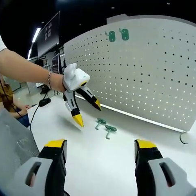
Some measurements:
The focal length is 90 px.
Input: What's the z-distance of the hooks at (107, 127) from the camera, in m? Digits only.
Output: 0.287
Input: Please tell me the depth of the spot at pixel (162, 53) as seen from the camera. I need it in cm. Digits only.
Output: 17.2
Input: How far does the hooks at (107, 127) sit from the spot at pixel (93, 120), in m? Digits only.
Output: 0.083
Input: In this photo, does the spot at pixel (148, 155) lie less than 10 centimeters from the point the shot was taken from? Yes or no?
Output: yes
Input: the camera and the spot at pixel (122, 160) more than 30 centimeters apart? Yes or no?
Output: no
